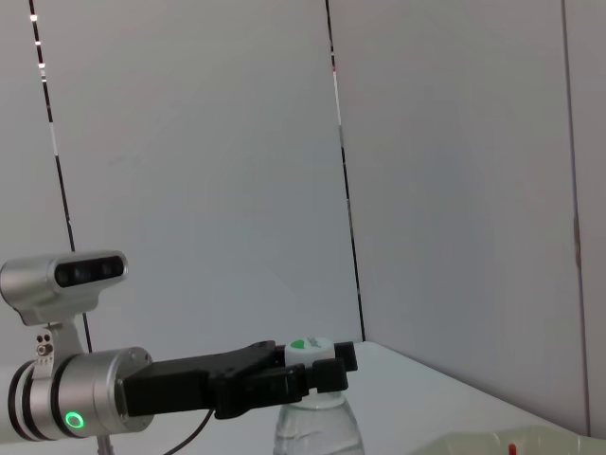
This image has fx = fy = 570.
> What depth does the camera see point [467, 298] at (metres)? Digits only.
0.709
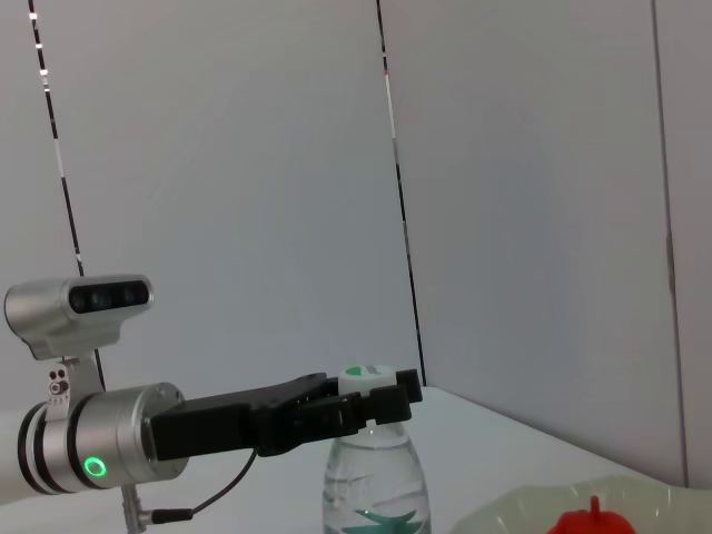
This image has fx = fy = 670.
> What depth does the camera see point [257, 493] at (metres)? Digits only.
0.668
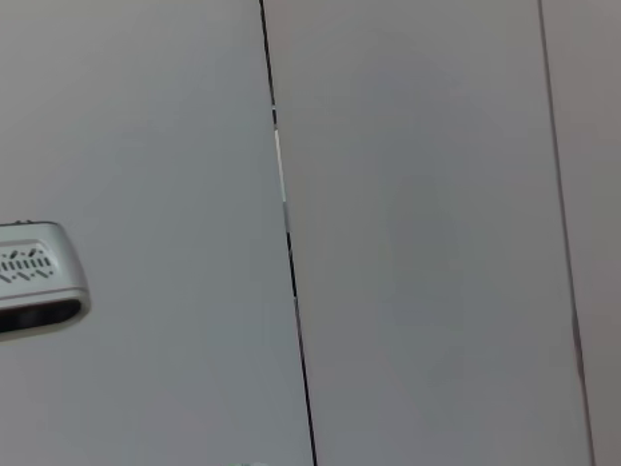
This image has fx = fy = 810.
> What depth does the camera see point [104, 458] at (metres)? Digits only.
0.860
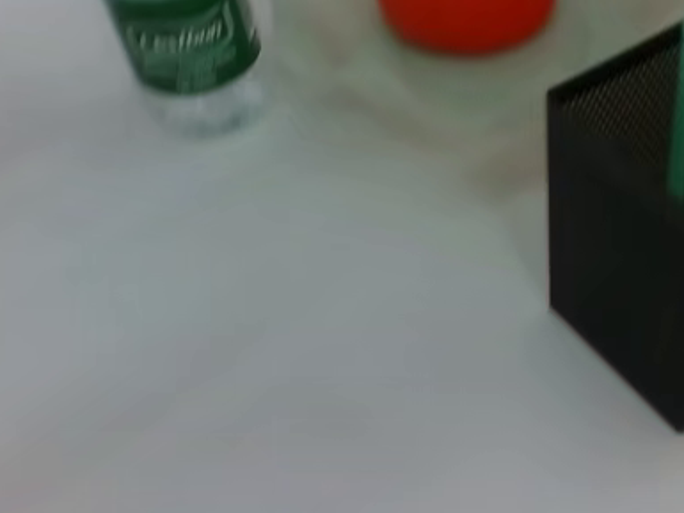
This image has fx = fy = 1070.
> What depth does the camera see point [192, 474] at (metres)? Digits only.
0.375
